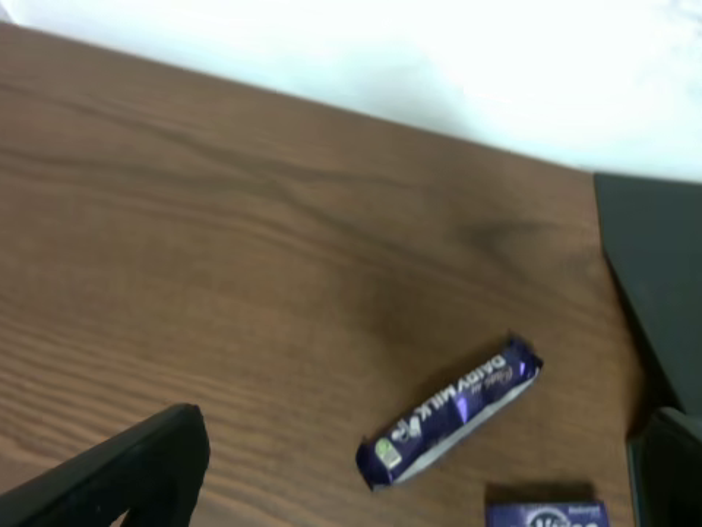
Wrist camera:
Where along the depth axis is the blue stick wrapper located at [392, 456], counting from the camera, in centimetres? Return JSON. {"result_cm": 30.4}
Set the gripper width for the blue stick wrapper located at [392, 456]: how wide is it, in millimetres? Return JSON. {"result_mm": 35}
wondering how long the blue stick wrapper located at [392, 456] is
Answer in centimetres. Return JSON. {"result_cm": 14.4}
